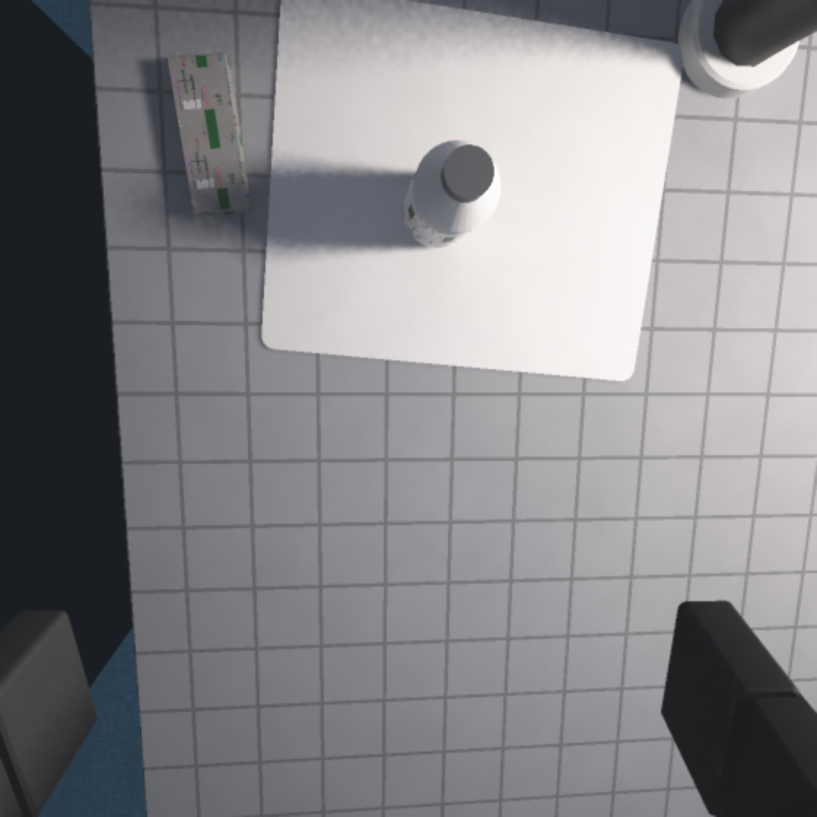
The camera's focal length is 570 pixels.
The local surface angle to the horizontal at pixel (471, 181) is 0 degrees.
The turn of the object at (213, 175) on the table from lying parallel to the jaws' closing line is 85 degrees.
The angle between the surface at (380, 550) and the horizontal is 0 degrees.
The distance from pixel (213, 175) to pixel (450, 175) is 20 cm.
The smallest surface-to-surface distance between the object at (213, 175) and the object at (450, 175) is 12 cm.
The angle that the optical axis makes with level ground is 79 degrees.
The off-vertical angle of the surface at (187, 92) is 90 degrees.
